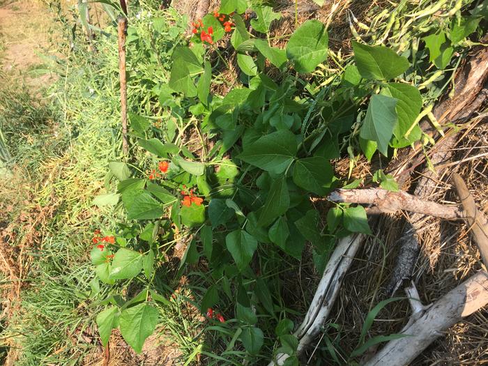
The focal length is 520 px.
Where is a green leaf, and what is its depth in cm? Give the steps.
Location: (380, 121)
Endpoints: (378, 149), (383, 95)
Span in the image = √((383 − 378)² + (149 − 95)²) = 54 px
Physical span ≈ 9.0 cm
Depth = focal length × physical span / span in the image = 520 × 9.0 / 54 = 86.7 cm
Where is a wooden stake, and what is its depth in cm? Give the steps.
Location: (123, 81)
Endpoints: (122, 17), (125, 153)
Span in the image = √((125 − 122)² + (153 − 17)²) = 136 px
Physical span ≈ 38.8 cm
Depth = focal length × physical span / span in the image = 520 × 38.8 / 136 = 148.4 cm
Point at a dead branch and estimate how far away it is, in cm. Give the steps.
Location: (397, 202)
Endpoints: (332, 192), (465, 215)
Span in the image = √((465 − 332)² + (215 − 192)²) = 135 px
Physical span ≈ 29.7 cm
Depth = focal length × physical span / span in the image = 520 × 29.7 / 135 = 114.4 cm
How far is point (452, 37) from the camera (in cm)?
106.7
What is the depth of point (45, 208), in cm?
178.9
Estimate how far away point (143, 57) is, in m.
1.700
